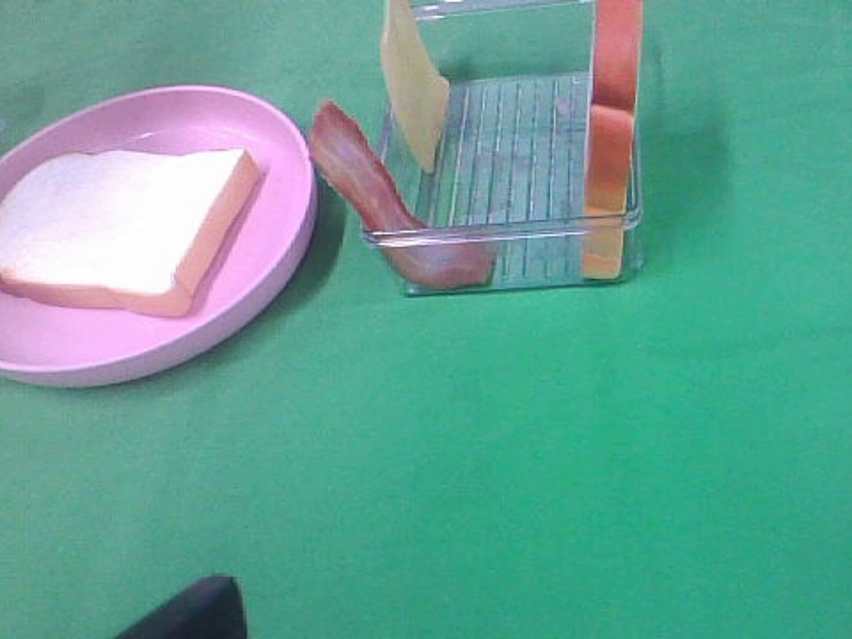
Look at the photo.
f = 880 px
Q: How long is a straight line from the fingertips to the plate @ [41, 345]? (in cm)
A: 41.5 cm
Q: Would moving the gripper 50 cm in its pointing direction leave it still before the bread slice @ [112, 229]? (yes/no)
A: no
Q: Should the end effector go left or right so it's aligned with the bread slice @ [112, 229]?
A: left
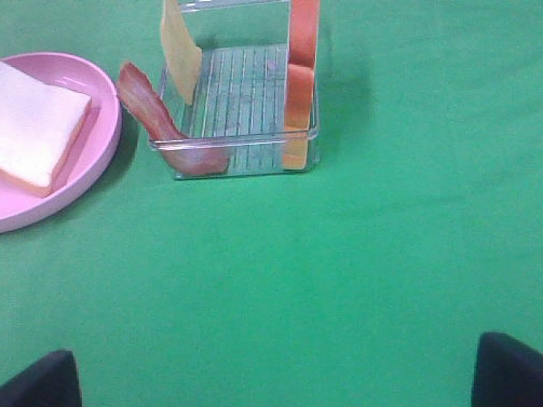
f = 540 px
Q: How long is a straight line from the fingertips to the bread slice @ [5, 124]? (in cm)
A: 41.8 cm
